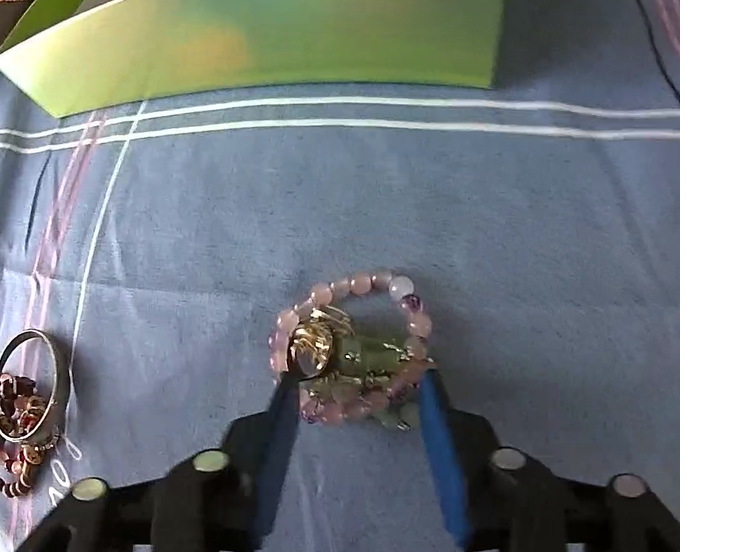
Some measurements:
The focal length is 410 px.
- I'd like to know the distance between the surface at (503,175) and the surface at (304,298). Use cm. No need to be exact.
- 9cm
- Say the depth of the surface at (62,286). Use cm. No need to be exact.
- 18cm
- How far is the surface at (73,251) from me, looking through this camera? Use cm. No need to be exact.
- 18cm
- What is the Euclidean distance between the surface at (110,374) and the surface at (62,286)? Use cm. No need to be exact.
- 6cm
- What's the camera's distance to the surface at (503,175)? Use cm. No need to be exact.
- 15cm
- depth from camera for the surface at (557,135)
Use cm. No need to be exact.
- 15cm
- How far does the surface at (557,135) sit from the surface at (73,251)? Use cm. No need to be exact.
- 24cm
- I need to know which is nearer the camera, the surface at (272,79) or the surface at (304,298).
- the surface at (304,298)
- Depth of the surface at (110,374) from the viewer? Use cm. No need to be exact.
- 16cm
